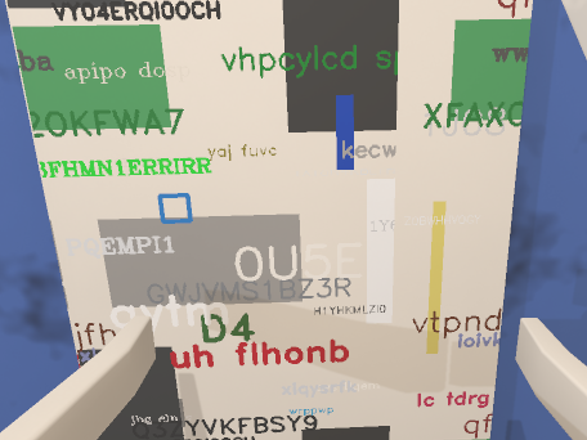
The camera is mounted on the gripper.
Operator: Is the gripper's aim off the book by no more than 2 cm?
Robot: no
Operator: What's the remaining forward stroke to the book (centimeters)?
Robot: 2.2 cm
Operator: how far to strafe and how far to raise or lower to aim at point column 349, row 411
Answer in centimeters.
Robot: right: 0.5 cm, then down: 4.7 cm
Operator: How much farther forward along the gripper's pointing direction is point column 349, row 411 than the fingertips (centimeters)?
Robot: 2.5 cm
